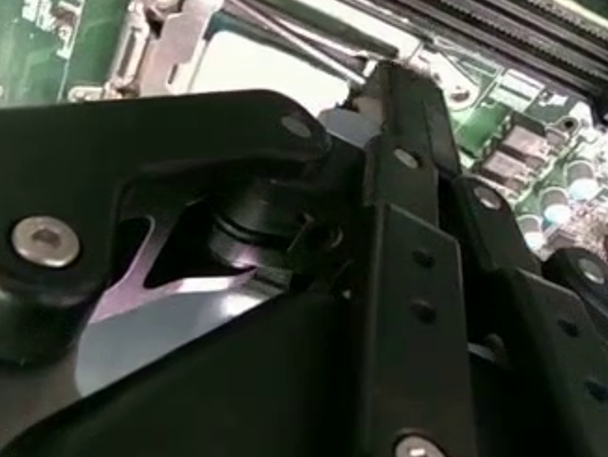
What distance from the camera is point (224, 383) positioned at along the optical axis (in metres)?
0.075

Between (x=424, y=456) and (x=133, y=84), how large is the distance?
0.162 metres

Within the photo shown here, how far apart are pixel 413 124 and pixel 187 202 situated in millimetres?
55

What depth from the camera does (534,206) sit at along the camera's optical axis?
22.5 cm

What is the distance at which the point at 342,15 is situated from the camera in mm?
185

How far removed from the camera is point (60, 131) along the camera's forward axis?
0.090 m

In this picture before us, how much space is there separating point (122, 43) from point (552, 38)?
0.112 meters

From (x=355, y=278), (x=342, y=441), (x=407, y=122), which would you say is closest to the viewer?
(x=342, y=441)

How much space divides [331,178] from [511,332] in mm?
38

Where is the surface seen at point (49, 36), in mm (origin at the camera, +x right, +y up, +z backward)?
(-71, 54, -206)

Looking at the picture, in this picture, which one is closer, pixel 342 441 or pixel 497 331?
pixel 342 441

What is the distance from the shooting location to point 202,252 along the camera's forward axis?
0.113 metres

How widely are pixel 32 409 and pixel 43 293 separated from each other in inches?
0.46

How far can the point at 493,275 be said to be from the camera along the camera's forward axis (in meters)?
0.106

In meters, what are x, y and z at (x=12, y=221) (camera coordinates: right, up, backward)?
(-0.029, 0.001, -0.076)

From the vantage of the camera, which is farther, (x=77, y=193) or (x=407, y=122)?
(x=407, y=122)

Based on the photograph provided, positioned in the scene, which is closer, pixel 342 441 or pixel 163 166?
pixel 342 441

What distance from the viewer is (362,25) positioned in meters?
0.186

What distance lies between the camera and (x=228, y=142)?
0.104m

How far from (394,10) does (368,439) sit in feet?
0.435

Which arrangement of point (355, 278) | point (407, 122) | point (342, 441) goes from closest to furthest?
point (342, 441) < point (355, 278) < point (407, 122)

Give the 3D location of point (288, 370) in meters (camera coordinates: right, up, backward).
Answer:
(-0.002, -0.015, -0.080)

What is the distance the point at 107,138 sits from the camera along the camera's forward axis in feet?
0.304
